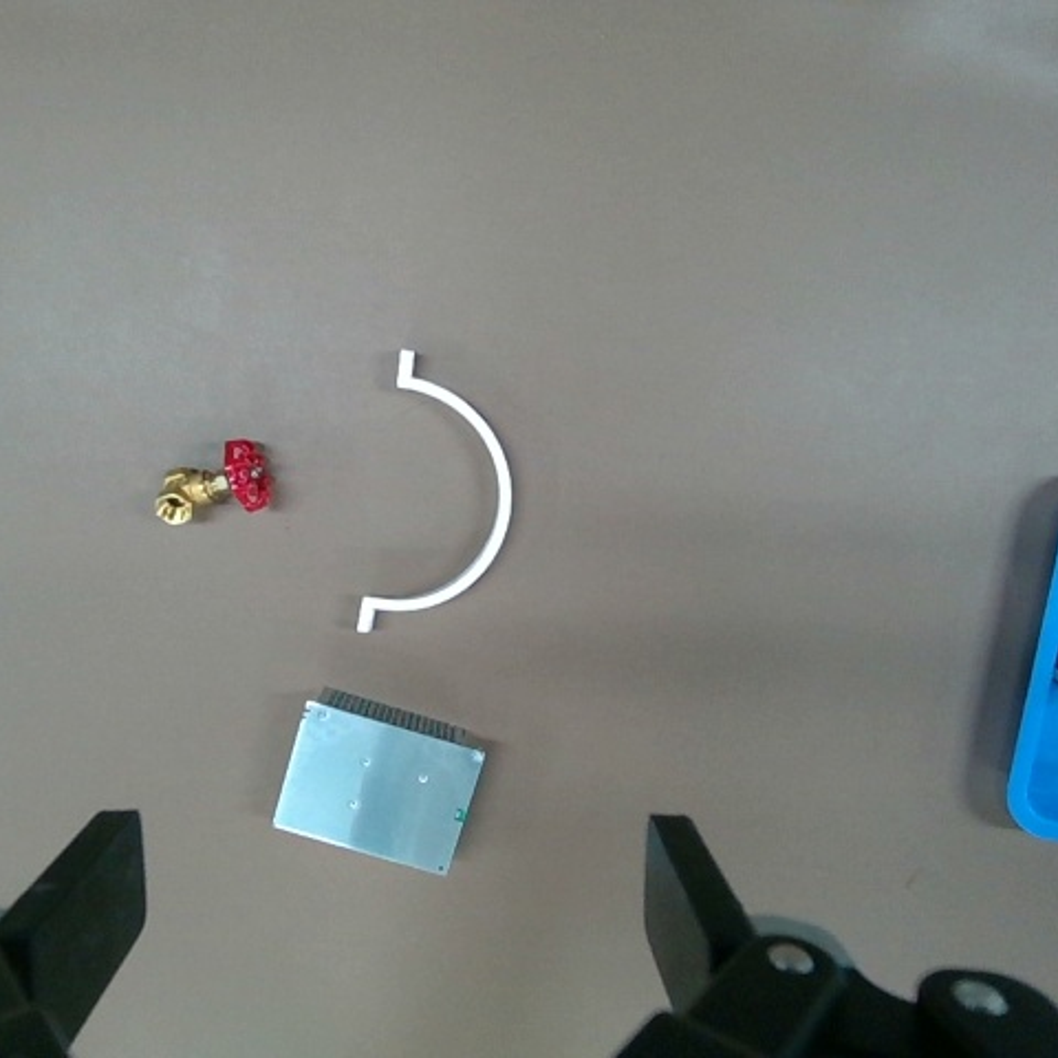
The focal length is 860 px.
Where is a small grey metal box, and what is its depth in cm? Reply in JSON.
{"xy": [380, 781], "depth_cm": 60.2}
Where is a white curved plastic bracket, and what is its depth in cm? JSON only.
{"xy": [408, 380], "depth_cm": 58.3}
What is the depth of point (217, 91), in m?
0.577
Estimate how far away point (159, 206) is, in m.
0.588
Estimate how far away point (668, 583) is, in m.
0.617
